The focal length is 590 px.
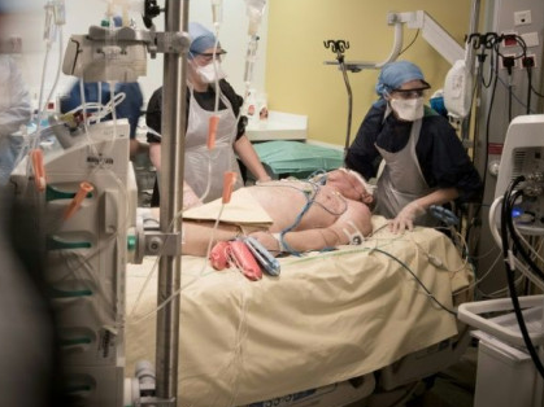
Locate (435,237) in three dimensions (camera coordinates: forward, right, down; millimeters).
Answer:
(2530, 672, 138)

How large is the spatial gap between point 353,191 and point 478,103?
3.10 feet

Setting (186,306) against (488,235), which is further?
(488,235)

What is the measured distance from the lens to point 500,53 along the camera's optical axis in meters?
3.02

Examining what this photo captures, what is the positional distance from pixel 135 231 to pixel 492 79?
96.1 inches

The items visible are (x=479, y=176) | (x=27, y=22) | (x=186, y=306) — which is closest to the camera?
(x=27, y=22)

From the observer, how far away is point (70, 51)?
113 cm

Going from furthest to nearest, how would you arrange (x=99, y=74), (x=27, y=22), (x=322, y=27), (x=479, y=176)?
(x=322, y=27), (x=479, y=176), (x=99, y=74), (x=27, y=22)

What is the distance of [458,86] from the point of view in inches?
120

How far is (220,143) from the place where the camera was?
282cm

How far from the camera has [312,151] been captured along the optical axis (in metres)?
4.33

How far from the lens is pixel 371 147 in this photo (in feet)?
10.00

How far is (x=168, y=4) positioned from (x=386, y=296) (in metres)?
1.42

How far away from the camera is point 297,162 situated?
4030mm

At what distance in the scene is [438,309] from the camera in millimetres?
2373

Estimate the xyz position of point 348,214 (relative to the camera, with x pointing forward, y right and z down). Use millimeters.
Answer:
(2529, 318, 43)

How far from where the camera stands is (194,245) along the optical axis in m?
2.09

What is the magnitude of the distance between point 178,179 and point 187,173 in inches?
60.0

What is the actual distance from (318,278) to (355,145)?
121cm

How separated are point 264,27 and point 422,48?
1861mm

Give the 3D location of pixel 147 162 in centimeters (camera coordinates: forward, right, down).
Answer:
(362, -78, -26)

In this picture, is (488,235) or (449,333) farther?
(488,235)

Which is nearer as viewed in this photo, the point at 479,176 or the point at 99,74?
the point at 99,74
